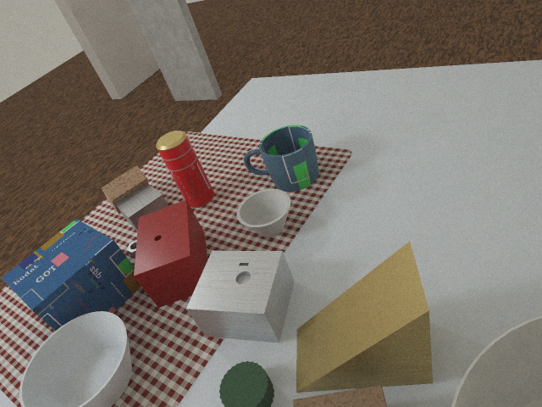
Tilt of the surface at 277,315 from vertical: 0 deg
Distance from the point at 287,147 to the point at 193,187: 7.1 inches
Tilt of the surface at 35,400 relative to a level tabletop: 68 deg
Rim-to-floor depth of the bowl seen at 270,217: 1.4 inches
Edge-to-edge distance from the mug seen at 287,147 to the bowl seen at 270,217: 1.5 inches
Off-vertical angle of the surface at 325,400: 90 deg
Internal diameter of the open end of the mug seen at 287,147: 3.2 inches
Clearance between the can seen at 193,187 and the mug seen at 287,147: 2.8 inches
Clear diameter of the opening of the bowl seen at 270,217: 2.9 inches
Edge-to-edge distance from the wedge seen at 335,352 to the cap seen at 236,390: 0.9 inches
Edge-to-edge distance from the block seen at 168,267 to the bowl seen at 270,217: 2.6 inches
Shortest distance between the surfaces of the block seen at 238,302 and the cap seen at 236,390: 1.4 inches
